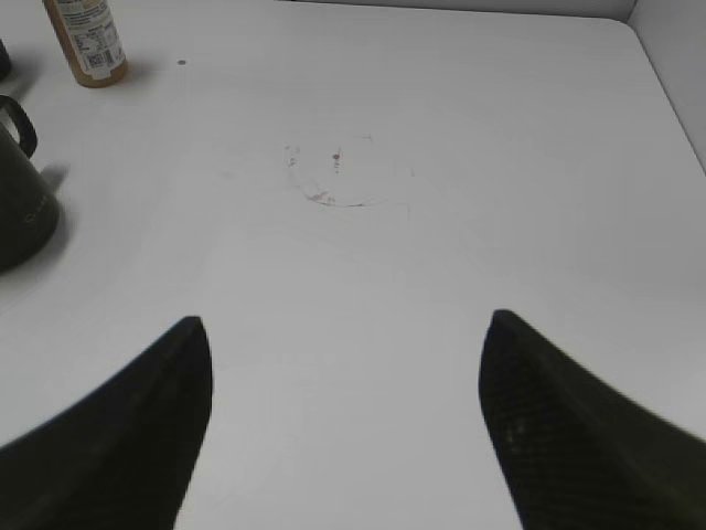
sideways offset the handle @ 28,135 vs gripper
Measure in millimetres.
It comes to 246 mm left.
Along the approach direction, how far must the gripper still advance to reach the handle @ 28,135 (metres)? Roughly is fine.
About 0.33 m along the axis.
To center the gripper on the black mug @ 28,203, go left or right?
Left for the black mug @ 28,203.
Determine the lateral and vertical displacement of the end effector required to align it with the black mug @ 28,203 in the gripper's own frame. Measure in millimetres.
Go 214 mm left and 55 mm down.
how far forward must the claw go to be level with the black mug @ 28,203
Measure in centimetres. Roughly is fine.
Roughly 26 cm ahead of the tips.
